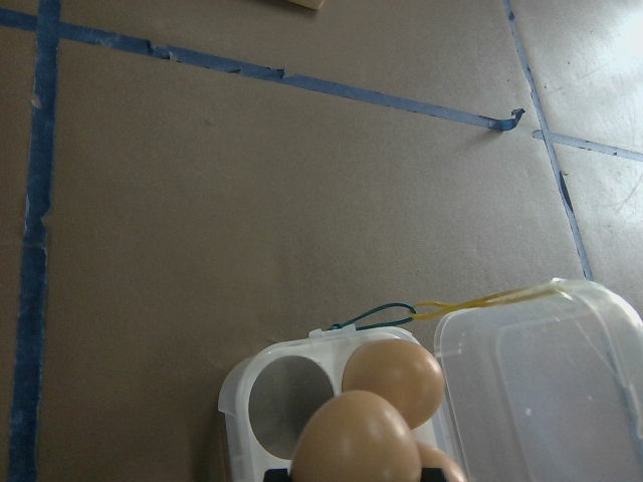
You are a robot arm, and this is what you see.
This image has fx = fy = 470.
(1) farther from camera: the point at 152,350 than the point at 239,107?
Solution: no
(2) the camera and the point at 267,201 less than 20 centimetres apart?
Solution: no
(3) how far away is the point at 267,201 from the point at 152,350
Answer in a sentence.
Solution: A straight line from the point at 152,350 to the point at 267,201 would be 10.1 centimetres long.
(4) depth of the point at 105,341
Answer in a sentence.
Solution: The estimated depth of the point at 105,341 from the camera is 20.2 centimetres.
